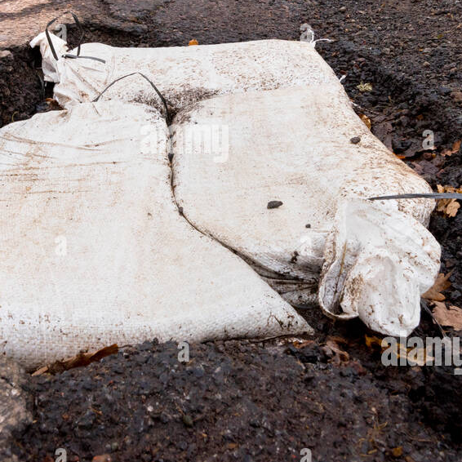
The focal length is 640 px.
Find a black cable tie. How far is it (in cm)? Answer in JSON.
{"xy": [146, 80], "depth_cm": 112.3}
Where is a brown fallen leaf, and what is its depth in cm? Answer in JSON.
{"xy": [77, 361], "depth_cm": 66.0}
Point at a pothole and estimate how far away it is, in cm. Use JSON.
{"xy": [254, 367], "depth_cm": 62.2}
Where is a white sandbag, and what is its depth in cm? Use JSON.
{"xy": [82, 246], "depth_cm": 75.3}
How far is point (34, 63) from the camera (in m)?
1.31
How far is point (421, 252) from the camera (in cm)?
70.8
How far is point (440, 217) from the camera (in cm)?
83.1
